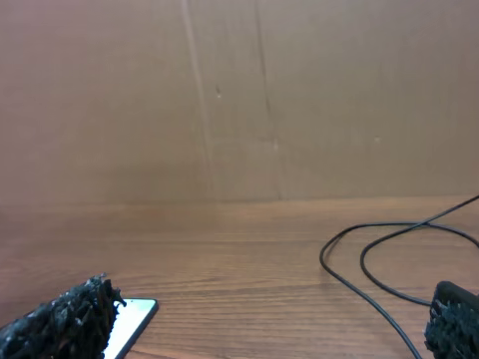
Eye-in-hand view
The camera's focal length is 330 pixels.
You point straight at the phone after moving 17.1cm to the left and 24.1cm down.
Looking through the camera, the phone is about 38.9cm away.
